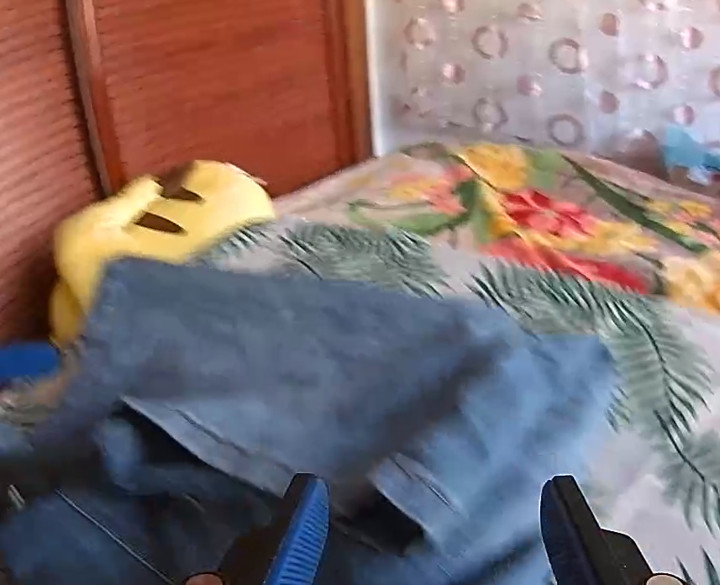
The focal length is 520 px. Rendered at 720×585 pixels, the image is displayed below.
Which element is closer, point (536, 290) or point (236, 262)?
point (536, 290)

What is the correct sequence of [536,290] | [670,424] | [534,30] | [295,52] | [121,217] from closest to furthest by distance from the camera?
1. [670,424]
2. [536,290]
3. [121,217]
4. [295,52]
5. [534,30]

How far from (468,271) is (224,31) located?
0.845 meters

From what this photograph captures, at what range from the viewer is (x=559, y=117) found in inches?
76.09

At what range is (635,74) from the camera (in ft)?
5.506

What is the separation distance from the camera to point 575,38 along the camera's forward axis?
5.719 feet

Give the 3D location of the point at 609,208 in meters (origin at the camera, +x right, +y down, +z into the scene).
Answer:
(0.605, -0.221, 1.177)

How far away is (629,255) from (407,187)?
52.3 centimetres

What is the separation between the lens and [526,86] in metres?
1.953

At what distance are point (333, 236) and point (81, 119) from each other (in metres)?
0.590

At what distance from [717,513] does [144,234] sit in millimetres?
760

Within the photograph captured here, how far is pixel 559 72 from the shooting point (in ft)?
6.067

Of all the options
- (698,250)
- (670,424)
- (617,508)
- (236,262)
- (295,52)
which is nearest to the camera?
(617,508)

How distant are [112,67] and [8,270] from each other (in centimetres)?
38.9

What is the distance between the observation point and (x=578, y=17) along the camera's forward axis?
5.553ft

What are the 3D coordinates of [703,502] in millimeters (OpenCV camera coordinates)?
(174, 104, 209)

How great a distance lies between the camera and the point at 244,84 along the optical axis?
42.92 inches

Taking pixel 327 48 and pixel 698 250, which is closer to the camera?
pixel 698 250

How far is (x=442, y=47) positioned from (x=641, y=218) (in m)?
1.326

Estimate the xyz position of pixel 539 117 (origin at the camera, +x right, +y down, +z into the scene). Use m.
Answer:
(0.713, -0.740, 1.984)

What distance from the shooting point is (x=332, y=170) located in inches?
56.31

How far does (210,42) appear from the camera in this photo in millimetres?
975
